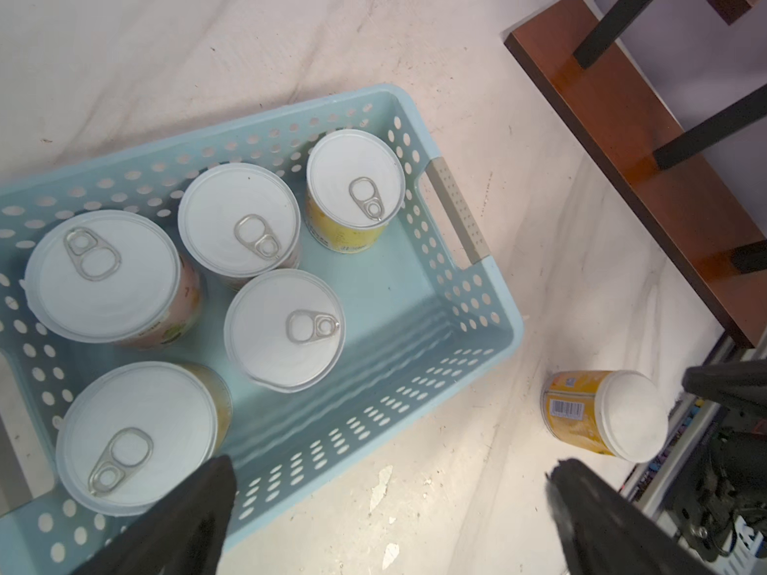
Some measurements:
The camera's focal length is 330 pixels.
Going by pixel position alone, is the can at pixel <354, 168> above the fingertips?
Yes
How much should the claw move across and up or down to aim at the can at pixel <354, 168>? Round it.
Left: 3cm, up: 5cm
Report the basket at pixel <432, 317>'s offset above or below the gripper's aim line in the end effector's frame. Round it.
Down: 7cm
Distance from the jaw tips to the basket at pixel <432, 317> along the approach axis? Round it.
~21cm
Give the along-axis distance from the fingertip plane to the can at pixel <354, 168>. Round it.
~20cm
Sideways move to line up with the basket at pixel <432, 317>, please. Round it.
Right: 3cm
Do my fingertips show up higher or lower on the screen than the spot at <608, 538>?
Higher
